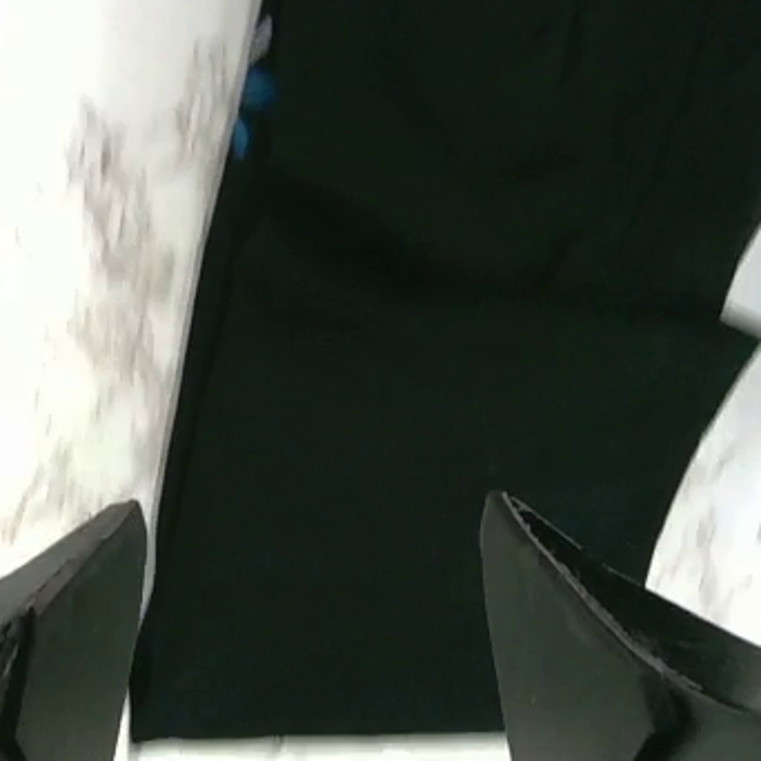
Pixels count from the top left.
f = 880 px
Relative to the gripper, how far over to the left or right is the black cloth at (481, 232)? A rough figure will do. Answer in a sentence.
The side-to-side move that centers the gripper on the black cloth at (481, 232) is 7 cm to the right.
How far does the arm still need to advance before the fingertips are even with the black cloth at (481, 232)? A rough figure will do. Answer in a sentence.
To be level with the black cloth at (481, 232), the gripper must still advance 19 cm.
